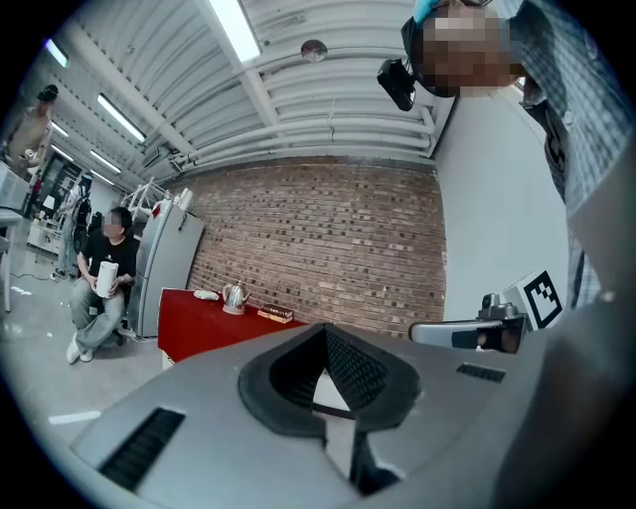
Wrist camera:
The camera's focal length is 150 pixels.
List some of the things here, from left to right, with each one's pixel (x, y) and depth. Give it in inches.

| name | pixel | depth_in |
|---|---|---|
| silver teapot | [235, 296] | 37.6 |
| book | [277, 310] | 41.9 |

